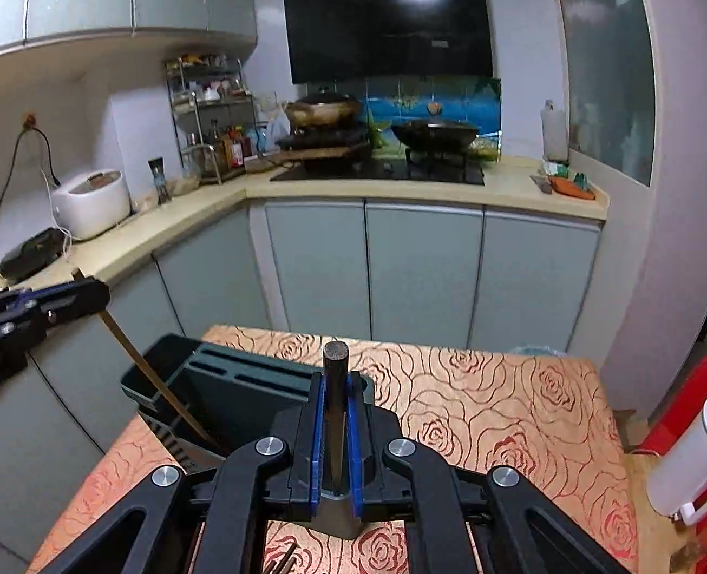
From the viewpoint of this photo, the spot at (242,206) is 113 centimetres away.
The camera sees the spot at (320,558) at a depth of 23 centimetres.
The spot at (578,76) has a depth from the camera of 85 centimetres.
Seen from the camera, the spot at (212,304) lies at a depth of 104 centimetres.
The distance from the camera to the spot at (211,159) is 120 centimetres.
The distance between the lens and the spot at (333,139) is 108 centimetres.
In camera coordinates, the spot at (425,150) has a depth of 107 centimetres.
